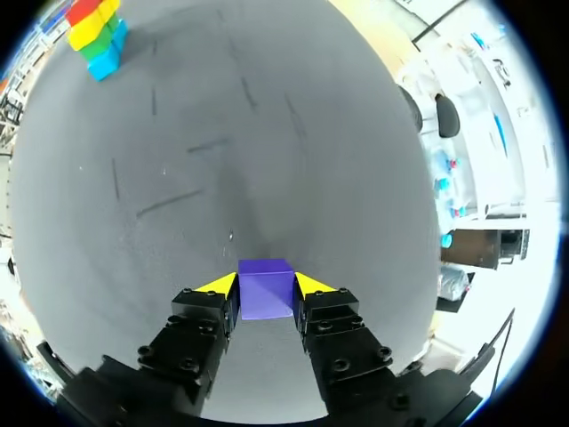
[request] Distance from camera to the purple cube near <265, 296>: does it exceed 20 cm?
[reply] No
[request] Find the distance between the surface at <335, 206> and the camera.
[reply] 15.3 cm
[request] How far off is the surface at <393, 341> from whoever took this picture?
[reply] 17.0 cm
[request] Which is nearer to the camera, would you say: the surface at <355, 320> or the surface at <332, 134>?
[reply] The surface at <355, 320>
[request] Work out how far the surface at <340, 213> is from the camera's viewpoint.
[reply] 15.3 cm
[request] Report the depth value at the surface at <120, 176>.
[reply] 11.9 cm
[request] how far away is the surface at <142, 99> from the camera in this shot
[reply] 12.3 cm
